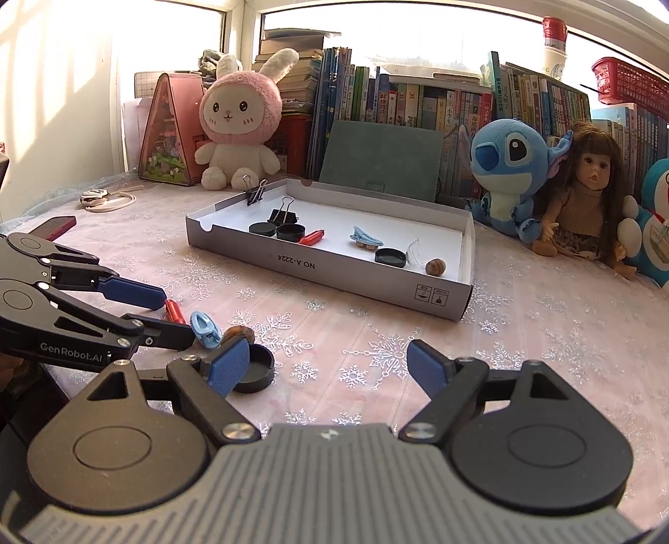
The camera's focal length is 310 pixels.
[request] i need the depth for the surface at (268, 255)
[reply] Depth: 29 cm.
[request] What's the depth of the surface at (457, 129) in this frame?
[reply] 53 cm, roughly.
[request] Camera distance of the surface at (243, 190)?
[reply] 54 cm or so.
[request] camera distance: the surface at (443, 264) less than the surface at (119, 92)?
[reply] Yes
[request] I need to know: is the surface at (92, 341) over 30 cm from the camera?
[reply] No
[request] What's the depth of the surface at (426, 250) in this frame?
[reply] I'd estimate 35 cm.
